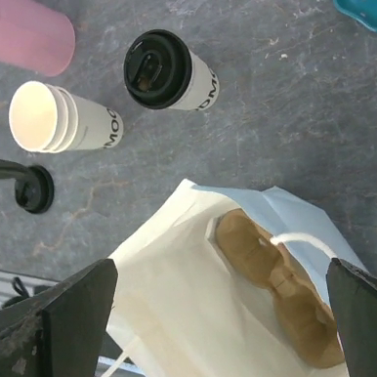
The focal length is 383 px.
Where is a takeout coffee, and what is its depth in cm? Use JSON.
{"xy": [171, 71], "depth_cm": 42.2}
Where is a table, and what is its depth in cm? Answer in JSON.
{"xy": [355, 134], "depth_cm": 46.2}
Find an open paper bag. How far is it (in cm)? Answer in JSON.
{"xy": [199, 339], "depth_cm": 37.1}
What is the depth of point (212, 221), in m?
0.493
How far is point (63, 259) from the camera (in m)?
0.683
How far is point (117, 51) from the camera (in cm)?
59.7
